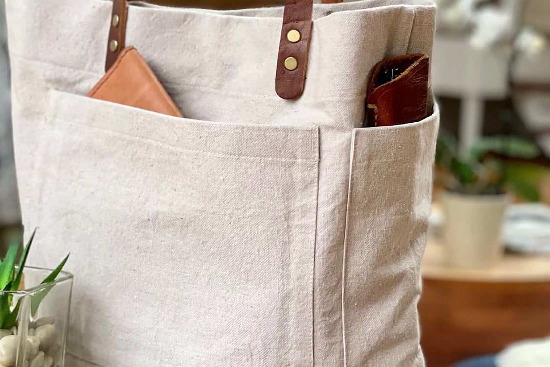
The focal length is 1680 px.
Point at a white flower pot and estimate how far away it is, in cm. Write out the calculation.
Location: (473, 228)
Endpoints: (468, 267), (478, 195)
Span in the image = sqrt((478 - 468)^2 + (267 - 195)^2) = 73 px
True span ≈ 11.7 cm
Depth = focal length * true span / span in the image = 1680 * 11.7 / 73 = 269.3 cm
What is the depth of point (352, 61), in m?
1.359
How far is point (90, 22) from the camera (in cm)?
149.1
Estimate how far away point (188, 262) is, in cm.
139.8
